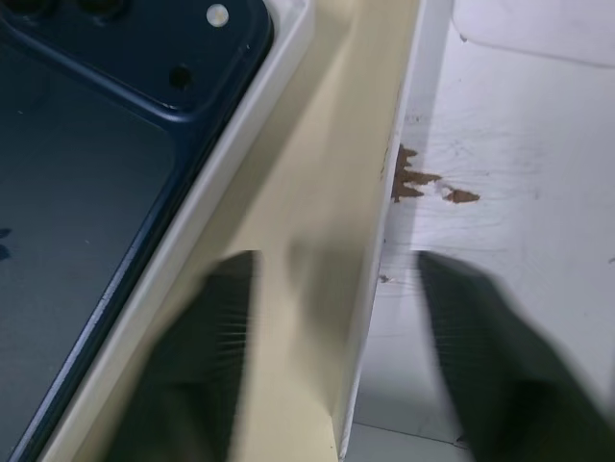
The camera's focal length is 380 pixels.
Compute the depth of the point at [256, 127] in camera coordinates. Answer: 126 millimetres.
Can you tell how far the point at [43, 382] is from the camera? Answer: 95 millimetres.
The point at [298, 390] — depth? Answer: 119 millimetres.
